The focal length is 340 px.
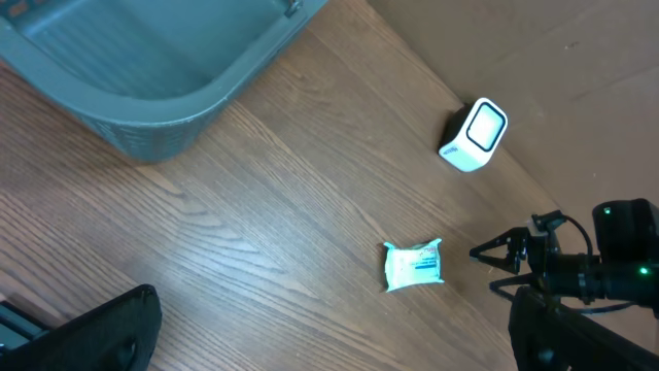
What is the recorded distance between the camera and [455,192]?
686mm

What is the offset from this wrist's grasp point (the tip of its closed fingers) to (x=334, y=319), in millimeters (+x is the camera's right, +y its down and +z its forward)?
(5, 173, 423)

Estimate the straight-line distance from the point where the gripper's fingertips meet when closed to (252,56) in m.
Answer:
0.30

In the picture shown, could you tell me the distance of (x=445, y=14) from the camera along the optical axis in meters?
0.64

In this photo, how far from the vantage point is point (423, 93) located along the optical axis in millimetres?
705

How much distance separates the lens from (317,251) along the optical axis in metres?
0.53

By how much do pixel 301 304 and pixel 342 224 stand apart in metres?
0.14

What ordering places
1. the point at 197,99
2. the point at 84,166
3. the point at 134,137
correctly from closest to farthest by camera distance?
the point at 197,99 < the point at 134,137 < the point at 84,166

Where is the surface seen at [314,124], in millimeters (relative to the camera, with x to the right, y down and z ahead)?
(-29, -107, 575)

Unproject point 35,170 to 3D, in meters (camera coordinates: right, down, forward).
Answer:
(-0.355, -0.019, 0.397)

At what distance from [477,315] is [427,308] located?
12.3 centimetres

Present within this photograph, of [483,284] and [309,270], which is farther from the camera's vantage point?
[483,284]

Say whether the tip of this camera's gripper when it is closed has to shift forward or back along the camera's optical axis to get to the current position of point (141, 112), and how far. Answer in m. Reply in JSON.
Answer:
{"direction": "forward", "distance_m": 0.179}

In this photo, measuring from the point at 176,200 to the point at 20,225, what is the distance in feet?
0.55

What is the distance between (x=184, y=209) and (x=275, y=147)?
0.541ft

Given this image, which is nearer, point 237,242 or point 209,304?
point 209,304

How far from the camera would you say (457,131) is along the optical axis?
64.7 cm

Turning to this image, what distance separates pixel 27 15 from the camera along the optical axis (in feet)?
1.38

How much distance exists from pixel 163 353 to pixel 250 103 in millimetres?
370

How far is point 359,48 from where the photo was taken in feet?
2.15

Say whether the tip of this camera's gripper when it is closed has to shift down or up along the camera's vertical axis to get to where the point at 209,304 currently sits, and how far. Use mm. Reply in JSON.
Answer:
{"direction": "down", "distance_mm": 125}

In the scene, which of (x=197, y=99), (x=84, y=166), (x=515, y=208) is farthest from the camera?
(x=515, y=208)

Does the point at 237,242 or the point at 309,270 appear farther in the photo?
the point at 309,270

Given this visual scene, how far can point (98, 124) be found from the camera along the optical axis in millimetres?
311

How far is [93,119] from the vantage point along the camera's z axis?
26.0 cm

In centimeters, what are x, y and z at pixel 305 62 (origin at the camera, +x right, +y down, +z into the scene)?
(-4.6, -22.1, 59.4)

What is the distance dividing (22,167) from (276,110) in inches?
13.15
